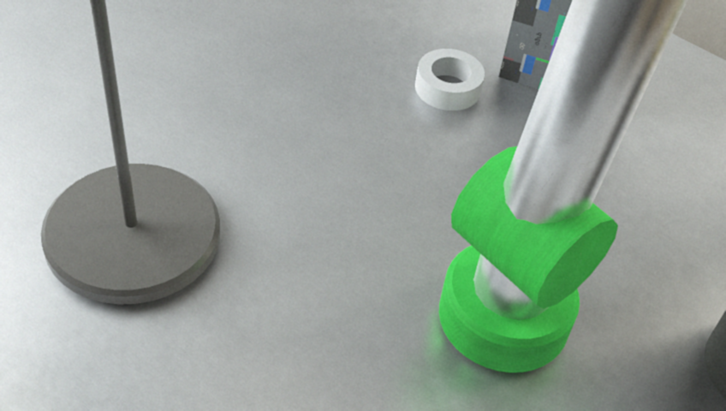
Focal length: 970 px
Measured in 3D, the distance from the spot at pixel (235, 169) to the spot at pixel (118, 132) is 138 millimetres.
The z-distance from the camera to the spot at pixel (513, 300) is 577 millimetres.
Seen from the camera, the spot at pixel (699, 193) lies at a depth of 724 millimetres.
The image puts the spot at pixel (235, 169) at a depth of 703 millimetres.
